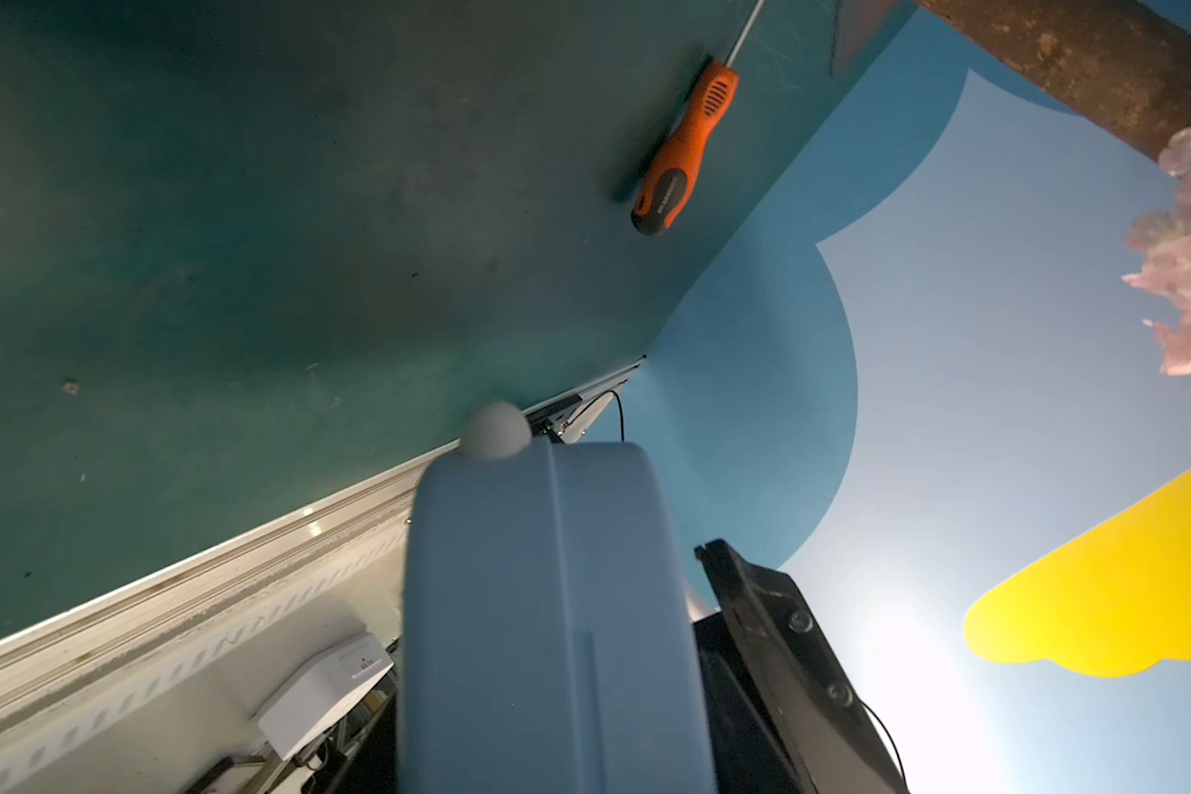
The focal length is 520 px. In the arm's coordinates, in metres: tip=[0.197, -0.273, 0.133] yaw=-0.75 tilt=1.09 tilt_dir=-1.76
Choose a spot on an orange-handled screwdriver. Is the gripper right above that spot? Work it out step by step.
Orange-handled screwdriver: pixel (669, 183)
Going straight down, the gripper lands at: (202, 229)
Gap right in the picture: about 0.158 m
Gap up in the picture: about -0.127 m (measured parallel to the ground, though from here the point appears above the landing spot)
Picture right, in the arm's axes = (cos(yaw), sin(yaw)) = (cos(-0.75), sin(-0.75)) = (0.732, -0.682)
Picture up, in the arm's axes = (-sin(yaw), cos(yaw)) = (0.682, 0.732)
Move = gap right * picture right + gap up * picture up = 0.158 * (0.732, -0.682) + (-0.127) * (0.682, 0.732) = (0.029, -0.201) m
Target = tip + move = (0.197, -0.273) + (0.029, -0.201) = (0.226, -0.474) m
Length of the move = sqrt(0.029^2 + (-0.201)^2) = 0.203 m
Lined up (within 0.02 m)? 0.203 >= 0.02, so no
